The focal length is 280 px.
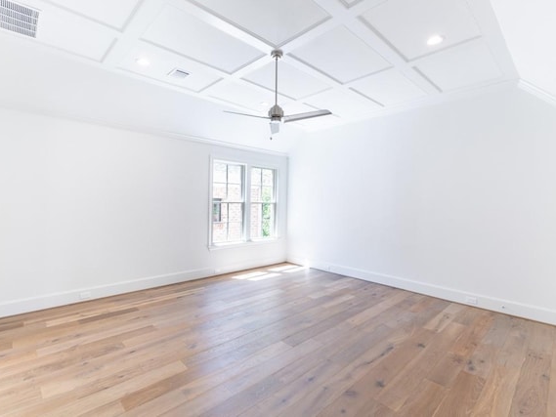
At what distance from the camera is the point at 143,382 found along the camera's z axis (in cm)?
217

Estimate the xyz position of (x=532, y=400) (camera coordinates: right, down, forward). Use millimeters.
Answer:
(1892, 1436, 2123)

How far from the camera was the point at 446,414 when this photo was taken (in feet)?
6.37

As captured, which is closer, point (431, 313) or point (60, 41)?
point (60, 41)

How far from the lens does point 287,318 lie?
11.3ft

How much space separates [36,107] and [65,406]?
3.43 metres

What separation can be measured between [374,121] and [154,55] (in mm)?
3658

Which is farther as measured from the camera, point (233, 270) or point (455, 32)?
point (233, 270)

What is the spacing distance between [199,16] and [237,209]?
12.6 ft

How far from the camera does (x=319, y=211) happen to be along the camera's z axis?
19.5ft

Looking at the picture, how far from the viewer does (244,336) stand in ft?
9.80

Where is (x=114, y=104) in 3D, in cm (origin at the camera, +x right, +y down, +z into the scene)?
(-225, -143, 376)

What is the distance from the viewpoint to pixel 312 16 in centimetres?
237

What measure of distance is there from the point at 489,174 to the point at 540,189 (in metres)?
0.56

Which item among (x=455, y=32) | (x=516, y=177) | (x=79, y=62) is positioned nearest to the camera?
(x=455, y=32)

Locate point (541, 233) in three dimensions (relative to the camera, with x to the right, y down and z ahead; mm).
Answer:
(3225, 311, 3489)

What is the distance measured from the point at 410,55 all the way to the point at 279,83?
1.55 meters

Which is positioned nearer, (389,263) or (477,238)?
(477,238)

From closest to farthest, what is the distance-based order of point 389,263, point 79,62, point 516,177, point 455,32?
point 455,32 → point 79,62 → point 516,177 → point 389,263

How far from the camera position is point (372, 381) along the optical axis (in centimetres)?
229

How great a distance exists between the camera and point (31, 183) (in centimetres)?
346

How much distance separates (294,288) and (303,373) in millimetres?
2297

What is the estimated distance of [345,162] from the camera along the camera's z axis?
17.9 ft
